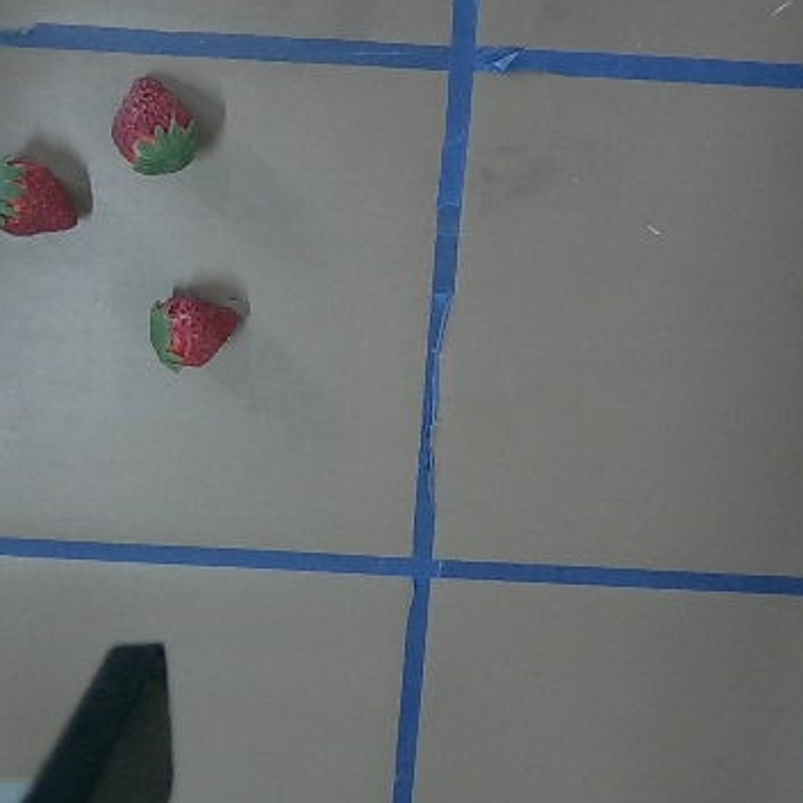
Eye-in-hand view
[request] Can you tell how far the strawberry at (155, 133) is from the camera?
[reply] ~41.0 cm
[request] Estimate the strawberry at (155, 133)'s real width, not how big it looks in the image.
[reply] ~3.4 cm
